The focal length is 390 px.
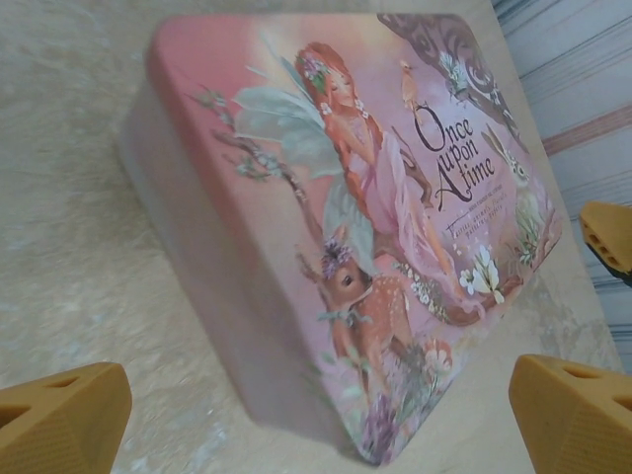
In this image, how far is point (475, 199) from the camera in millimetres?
222

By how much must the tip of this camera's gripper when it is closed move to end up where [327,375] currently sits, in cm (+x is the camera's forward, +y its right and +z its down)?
(4.0, 0.5, 1.5)

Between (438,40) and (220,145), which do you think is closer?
(220,145)

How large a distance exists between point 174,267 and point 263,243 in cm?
8.3

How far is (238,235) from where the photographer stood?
0.133 metres

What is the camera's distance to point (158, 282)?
0.189 metres

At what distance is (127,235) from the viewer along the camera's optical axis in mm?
186

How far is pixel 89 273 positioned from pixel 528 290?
0.412 m

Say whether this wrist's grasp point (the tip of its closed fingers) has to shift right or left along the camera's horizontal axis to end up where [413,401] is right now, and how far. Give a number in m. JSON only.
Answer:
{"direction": "right", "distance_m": 0.040}

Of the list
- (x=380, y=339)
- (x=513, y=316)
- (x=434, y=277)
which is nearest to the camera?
(x=380, y=339)

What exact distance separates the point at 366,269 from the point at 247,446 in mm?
115

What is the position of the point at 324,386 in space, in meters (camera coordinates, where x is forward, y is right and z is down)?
(0.132, 0.004, 0.052)

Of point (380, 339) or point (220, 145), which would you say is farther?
point (380, 339)

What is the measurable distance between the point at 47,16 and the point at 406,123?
187mm

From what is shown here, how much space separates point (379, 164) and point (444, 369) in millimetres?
96

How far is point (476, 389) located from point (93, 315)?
291 mm

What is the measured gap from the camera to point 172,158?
0.146 meters

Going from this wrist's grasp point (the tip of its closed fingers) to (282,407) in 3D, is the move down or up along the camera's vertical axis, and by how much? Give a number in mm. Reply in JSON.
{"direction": "down", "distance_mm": 39}

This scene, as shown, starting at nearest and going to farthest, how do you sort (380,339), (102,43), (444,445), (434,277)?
(380,339), (434,277), (102,43), (444,445)

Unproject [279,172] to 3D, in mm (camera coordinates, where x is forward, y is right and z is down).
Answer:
(142, -12, -23)

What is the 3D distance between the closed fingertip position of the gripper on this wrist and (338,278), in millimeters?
56

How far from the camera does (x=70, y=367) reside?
159mm

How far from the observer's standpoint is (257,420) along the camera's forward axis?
7.58 inches

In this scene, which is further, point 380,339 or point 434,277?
point 434,277

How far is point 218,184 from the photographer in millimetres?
129

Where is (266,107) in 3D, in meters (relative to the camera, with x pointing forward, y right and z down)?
(0.145, -0.017, -0.048)

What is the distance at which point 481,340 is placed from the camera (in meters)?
0.190
